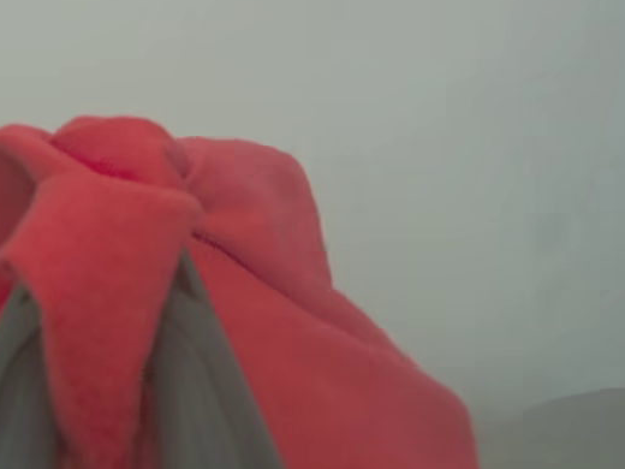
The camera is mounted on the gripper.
spatial distance the surface at 493,3 to the surface at 577,207: 27 cm
measured depth of the surface at 414,263: 65 cm
the surface at 587,185 distance from the surface at 558,340: 19 cm
